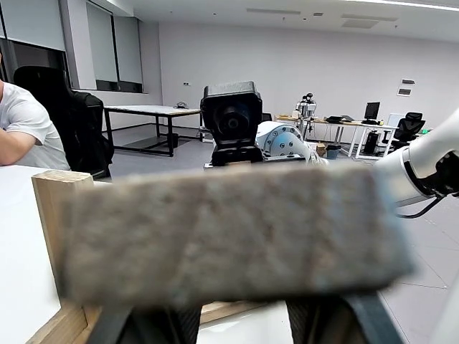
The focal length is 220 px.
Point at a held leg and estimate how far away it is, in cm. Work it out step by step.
Location: (237, 237)
Endpoints: (60, 251), (400, 220)
Span in the image = sqrt((400 - 60)^2 + (251 - 220)^2) = 341 px
Physical span ≈ 8.6 cm
Distance = focal length * physical span / span in the image = 220 * 8.6 / 341 = 5.5 cm
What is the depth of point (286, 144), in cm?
28.3
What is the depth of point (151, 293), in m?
0.051
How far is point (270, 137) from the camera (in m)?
0.274
